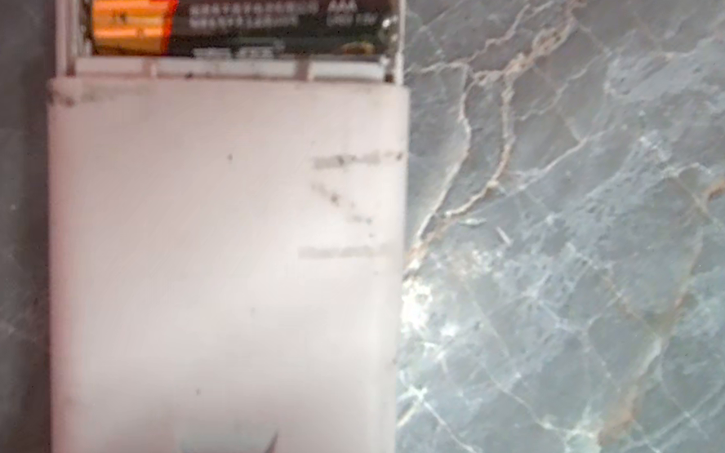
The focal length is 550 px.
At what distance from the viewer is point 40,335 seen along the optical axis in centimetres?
8.5

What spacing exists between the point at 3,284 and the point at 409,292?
0.074 meters

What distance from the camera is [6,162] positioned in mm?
81

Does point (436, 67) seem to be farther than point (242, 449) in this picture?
Yes

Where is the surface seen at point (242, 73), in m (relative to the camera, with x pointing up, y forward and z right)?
(0.021, 0.080, -0.018)

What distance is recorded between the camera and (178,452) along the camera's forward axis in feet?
0.258

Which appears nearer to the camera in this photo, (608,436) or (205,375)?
(205,375)

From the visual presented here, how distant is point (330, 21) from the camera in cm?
8.5

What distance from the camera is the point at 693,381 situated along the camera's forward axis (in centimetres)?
13.5

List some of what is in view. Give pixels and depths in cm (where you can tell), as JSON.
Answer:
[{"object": "remote control", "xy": [223, 282]}, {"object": "batteries", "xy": [239, 14], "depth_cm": 8.1}, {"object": "worktop", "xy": [714, 171], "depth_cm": 13.3}]

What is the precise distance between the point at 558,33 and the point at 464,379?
0.065m

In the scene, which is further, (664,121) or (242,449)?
(664,121)

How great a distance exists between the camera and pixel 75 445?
0.245ft

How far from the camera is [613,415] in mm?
129

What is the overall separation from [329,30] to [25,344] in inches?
2.76

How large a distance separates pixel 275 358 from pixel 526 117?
67 mm

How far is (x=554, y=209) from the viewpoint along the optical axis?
0.120 metres

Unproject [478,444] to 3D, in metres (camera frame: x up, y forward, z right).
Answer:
(-0.040, 0.118, 0.021)
